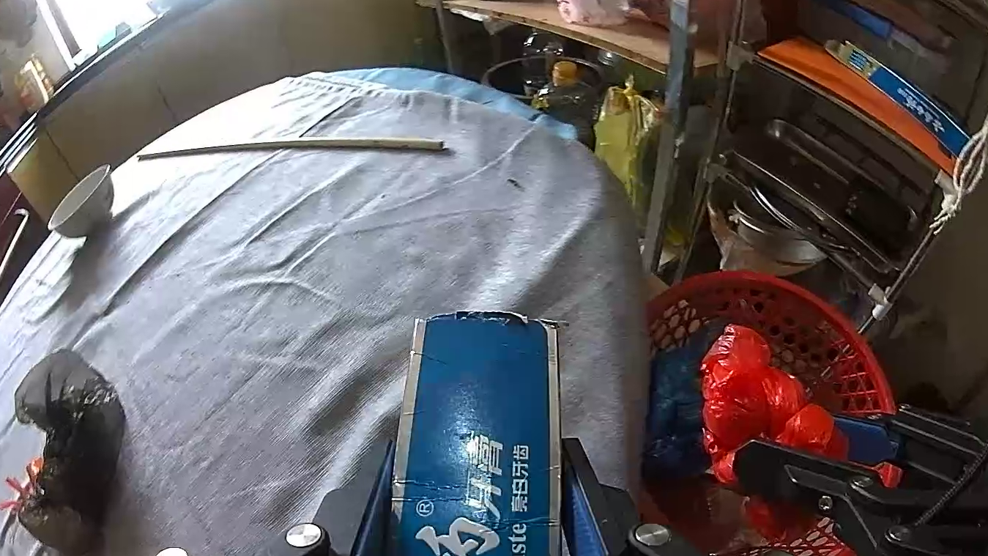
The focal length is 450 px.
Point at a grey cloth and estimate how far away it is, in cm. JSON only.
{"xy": [296, 272], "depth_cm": 30.4}
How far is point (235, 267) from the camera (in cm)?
32.1
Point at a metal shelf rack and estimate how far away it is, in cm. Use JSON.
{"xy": [802, 73], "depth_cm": 33.0}
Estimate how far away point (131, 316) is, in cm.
31.6
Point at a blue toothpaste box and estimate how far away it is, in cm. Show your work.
Location: (480, 461)
Opposite edges: (389, 484), (560, 497)
Span in pixels = √((560 - 389)² + (497 - 484)²) = 171 px
True span ≈ 3.9 cm
Distance = focal length · true span / span in pixels = 450 · 3.9 / 171 = 10.3 cm
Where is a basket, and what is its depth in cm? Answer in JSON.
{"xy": [802, 310], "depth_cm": 29.6}
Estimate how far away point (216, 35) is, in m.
1.022
